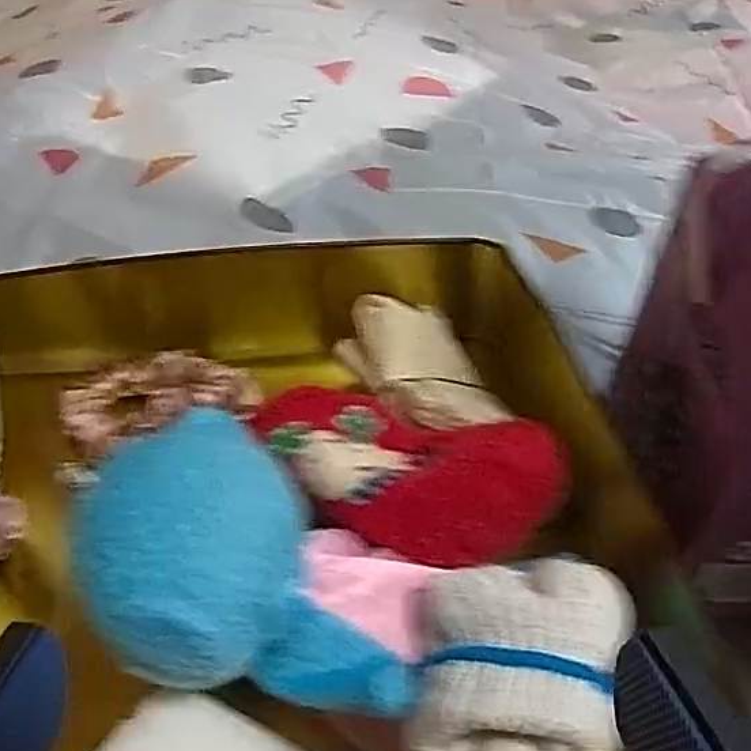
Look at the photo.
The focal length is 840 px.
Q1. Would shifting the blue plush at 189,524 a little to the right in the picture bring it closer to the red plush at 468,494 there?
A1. yes

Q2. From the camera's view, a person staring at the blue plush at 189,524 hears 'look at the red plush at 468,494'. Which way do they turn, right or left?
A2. right

